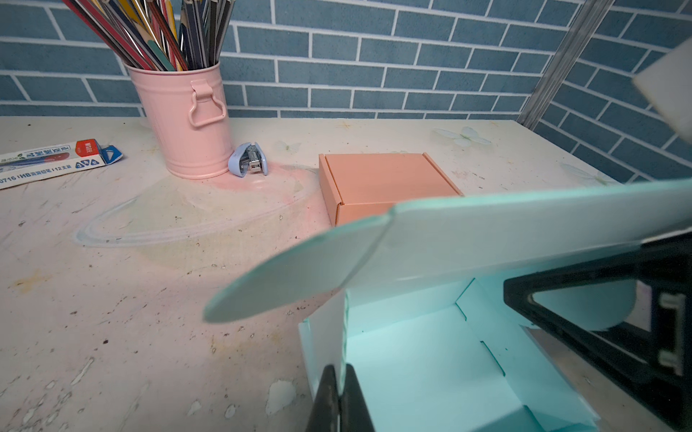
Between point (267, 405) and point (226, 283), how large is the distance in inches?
4.13

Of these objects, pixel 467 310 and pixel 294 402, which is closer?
pixel 294 402

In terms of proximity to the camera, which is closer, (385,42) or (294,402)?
(294,402)

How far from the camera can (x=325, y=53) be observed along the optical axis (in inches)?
18.05

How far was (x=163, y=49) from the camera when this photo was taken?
0.234 meters

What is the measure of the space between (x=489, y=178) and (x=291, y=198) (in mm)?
332

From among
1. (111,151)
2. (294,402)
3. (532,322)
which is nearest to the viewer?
(532,322)

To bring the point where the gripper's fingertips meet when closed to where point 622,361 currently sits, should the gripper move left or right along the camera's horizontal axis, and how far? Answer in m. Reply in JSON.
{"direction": "right", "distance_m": 0.124}

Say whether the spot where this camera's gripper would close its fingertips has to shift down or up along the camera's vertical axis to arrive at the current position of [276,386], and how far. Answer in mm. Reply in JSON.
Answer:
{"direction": "down", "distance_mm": 49}

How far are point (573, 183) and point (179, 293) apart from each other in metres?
0.611

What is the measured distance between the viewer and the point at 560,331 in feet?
0.409

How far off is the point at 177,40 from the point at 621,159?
793mm

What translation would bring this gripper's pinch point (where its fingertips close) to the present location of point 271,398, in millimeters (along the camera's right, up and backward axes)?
(-44, -54, -73)

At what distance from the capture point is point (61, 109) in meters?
0.424

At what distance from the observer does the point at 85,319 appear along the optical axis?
191 mm

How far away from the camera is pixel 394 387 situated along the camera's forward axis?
0.590ft

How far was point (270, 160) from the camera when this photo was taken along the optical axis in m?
0.375

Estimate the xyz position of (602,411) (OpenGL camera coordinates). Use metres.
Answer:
(0.200, -0.122, -0.181)

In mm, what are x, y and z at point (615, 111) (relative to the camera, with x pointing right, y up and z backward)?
(581, 245, -507)

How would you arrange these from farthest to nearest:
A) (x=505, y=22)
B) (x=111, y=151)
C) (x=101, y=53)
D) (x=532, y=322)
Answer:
1. (x=505, y=22)
2. (x=101, y=53)
3. (x=111, y=151)
4. (x=532, y=322)

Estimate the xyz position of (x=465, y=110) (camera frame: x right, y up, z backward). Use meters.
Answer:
(0.327, 0.296, -0.612)

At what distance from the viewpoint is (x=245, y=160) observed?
32.8 centimetres

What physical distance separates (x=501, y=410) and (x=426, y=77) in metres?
0.576

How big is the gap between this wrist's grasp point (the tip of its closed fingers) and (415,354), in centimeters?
12.7

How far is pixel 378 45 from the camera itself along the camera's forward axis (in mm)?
471

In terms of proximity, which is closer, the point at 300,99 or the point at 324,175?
the point at 324,175

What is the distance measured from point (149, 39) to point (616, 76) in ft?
2.657
